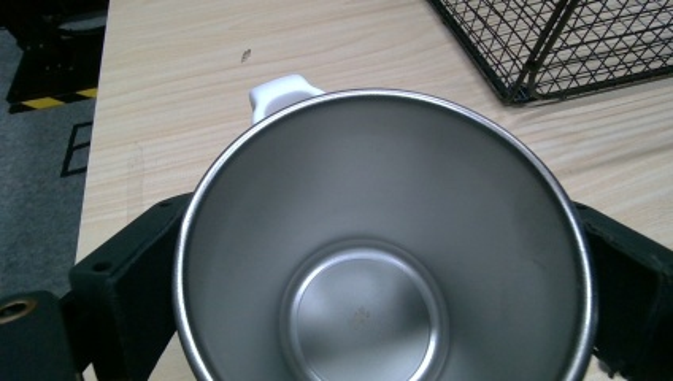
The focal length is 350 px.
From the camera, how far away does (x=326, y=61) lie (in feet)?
0.834

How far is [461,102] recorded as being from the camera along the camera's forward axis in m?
0.227

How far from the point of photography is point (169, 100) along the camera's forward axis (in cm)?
24.0

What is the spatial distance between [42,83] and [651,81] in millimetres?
1450

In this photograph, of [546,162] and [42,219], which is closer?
[546,162]

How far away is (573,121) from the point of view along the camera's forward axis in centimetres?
21.5

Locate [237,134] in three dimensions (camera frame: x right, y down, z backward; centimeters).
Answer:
(-6.4, -3.6, -22.1)

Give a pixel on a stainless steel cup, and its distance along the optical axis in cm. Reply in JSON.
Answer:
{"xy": [373, 262], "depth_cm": 11.1}

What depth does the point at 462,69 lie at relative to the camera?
24.4 centimetres

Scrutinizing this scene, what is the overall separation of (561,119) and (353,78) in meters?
0.137

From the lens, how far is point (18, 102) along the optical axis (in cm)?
105.1

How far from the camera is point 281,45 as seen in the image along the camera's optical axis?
26.6 centimetres

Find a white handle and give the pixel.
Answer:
(278,91)

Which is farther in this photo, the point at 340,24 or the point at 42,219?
the point at 42,219

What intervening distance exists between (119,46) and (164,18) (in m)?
0.046

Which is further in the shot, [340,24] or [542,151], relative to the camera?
[340,24]

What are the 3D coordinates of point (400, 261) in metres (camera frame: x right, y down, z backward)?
(0.020, 0.022, -0.109)

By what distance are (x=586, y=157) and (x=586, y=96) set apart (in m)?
0.054

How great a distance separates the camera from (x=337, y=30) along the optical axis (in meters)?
0.273
